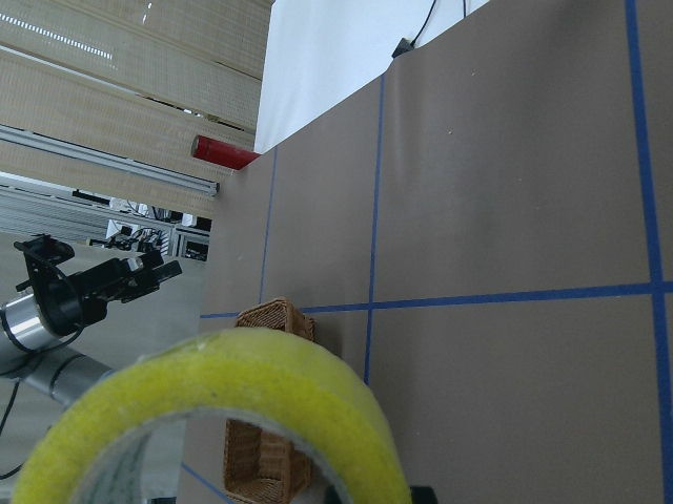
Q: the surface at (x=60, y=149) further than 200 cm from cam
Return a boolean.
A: false
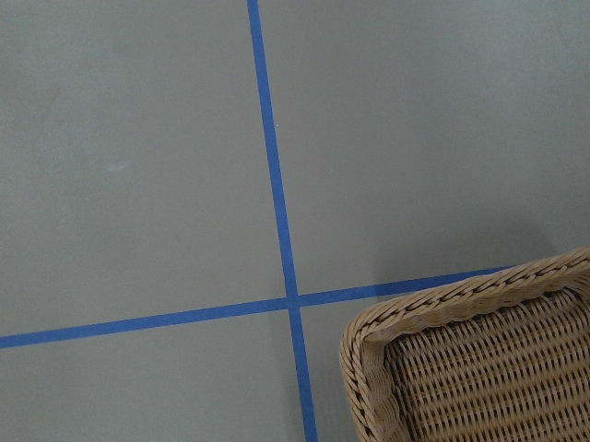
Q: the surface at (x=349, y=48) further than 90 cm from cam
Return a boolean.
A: false
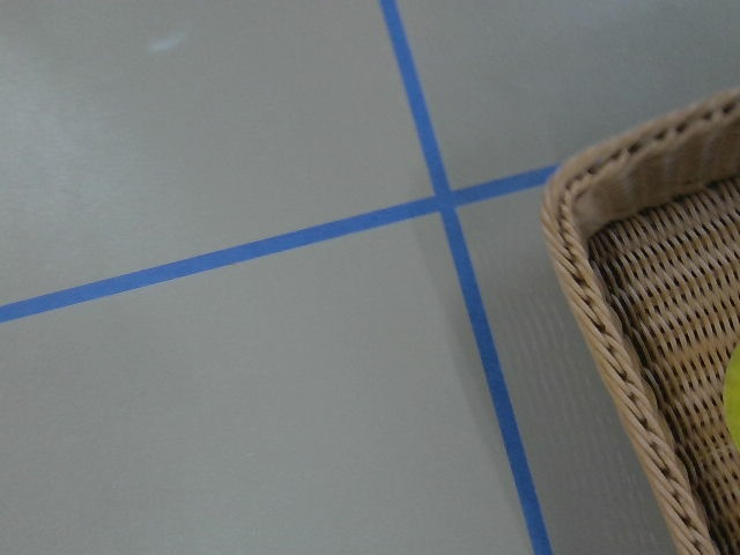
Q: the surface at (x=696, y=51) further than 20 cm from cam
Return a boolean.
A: true
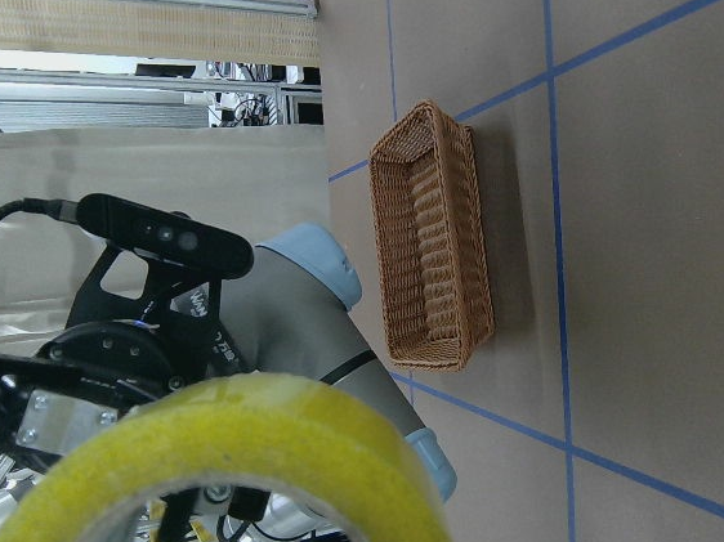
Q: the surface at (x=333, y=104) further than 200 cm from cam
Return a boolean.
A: false
